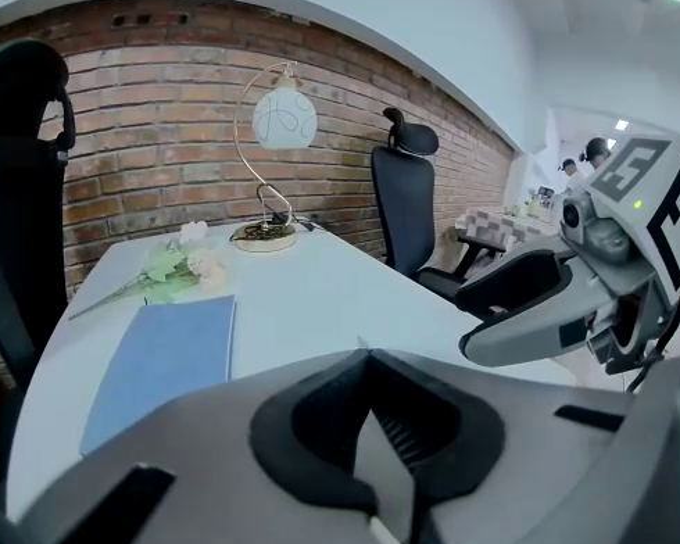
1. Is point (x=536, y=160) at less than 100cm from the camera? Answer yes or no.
no
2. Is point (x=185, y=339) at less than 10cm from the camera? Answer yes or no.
no
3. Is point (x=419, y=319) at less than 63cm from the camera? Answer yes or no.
yes
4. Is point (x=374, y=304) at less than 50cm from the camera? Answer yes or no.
yes
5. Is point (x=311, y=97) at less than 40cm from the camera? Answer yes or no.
no
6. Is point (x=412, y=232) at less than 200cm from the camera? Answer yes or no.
yes
